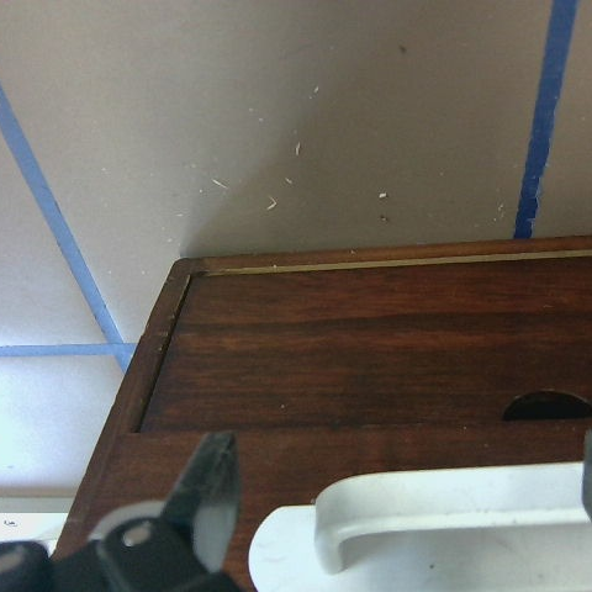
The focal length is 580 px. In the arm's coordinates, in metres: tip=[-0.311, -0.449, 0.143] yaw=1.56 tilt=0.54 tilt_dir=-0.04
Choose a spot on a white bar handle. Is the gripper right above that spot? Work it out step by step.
White bar handle: pixel (481, 523)
Where the gripper would land: (401, 164)
Error right in the image ≈ 0.021 m
Error up in the image ≈ -0.026 m
Image right, in the arm's axes = (cos(yaw), sin(yaw)) = (cos(1.56), sin(1.56)) = (0.011, 1.000)
Image up, in the arm's axes = (-sin(yaw), cos(yaw)) = (-1.000, 0.011)
Move = error right · image right + error up · image up = 0.021 · (0.011, 1.000) + (-0.026) · (-1.000, 0.011) = (0.026, 0.021) m
Goal = tip + move = (-0.311, -0.449) + (0.026, 0.021) = (-0.285, -0.428) m
Distance to move = √(0.026² + 0.021²) = 0.033 m
Lined up (within 0.02 m)? 0.033 ≥ 0.02, so no
